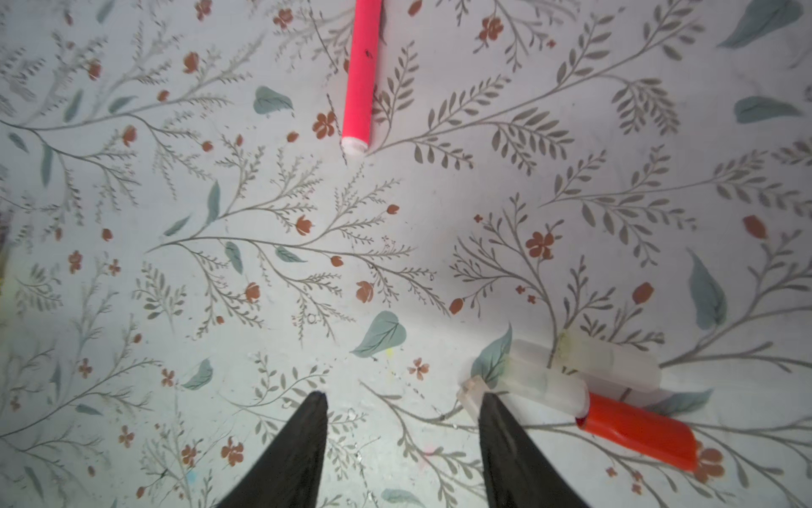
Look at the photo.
Input: Which direction in the camera image, right or left, would you advise sending the gripper so it ends up nearer the red cap @ 637,433?
A: left
B: right
Output: B: right
Input: Is it true that the pen caps @ 544,382 is anywhere but the right half of the image?
A: no
B: yes
Output: A: no
Input: If the red cap @ 637,433 slid steadily rightward across the picture while the pink pen @ 360,74 stayed put, would their side-to-side gap shrink at first?
A: yes
B: no
Output: B: no
Input: To move the view from the pen caps @ 544,382 over to the pink pen @ 360,74, should the camera pan left or right?
A: left
B: right
Output: A: left
